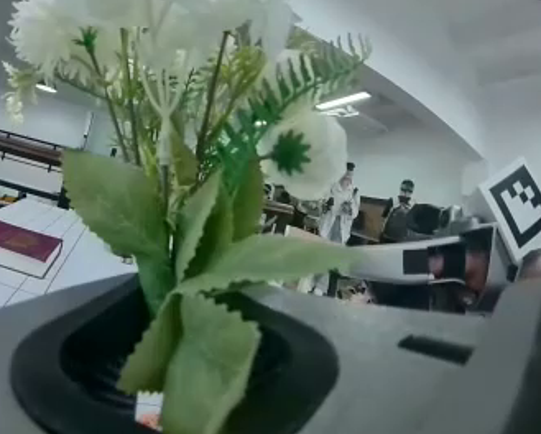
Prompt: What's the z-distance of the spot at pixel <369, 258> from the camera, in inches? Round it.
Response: roughly 8 inches

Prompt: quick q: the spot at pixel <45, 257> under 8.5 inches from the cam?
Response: no

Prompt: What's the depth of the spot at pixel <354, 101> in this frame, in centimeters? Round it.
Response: roughly 431 centimeters

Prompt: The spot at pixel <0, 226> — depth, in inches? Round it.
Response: roughly 15 inches

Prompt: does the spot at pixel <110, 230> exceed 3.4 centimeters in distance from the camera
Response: yes

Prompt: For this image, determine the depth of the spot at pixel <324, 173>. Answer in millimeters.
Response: roughly 126 millimeters

